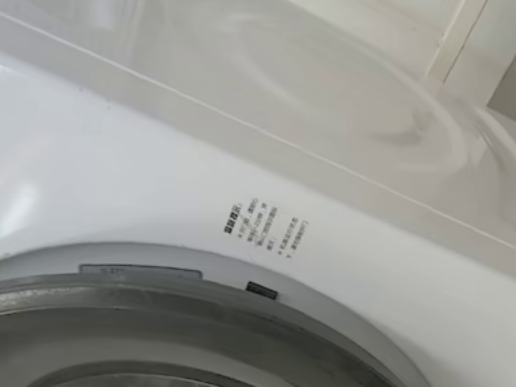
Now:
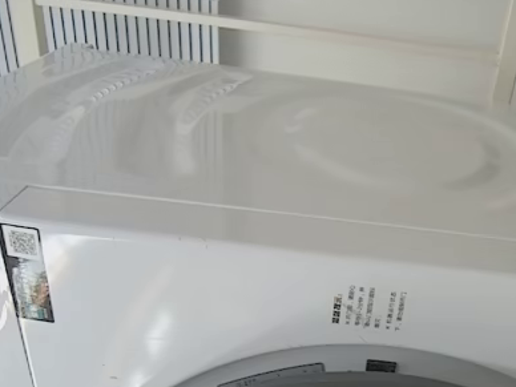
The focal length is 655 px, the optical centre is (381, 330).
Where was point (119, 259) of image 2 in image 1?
[4, 94]
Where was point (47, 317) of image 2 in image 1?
out of view
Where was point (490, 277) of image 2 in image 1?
[393, 231]
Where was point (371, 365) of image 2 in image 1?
[252, 286]
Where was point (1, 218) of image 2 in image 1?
out of view
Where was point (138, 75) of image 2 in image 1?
out of view
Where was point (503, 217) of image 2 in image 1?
[418, 180]
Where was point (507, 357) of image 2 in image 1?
[387, 314]
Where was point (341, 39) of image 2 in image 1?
out of view
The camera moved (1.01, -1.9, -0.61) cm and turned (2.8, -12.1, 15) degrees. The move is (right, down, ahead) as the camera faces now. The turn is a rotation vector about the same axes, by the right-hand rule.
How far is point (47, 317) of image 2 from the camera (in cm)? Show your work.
Same point in image 1: out of view, so can't triangulate
Estimated depth ≈ 41.1 cm
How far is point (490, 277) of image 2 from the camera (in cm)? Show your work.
Same point in image 1: (393, 231)
Lens distortion: small
Corrected for the turn = (393, 231) rotated by (-2.8, 12.1, -15) degrees = (509, 243)
Shift in y = 243 - 277 = -34 px
Pixels from centre = 243 - 330 = -87 px
Depth = (focal length × move down - pixels from centre × move ahead) / shift = (655 × (-1.9) - (-87) × (-0.61)) / (-34) = (-1244.5 - 53.07) / (-34) = -1297.57 / (-34) = 38.2 cm
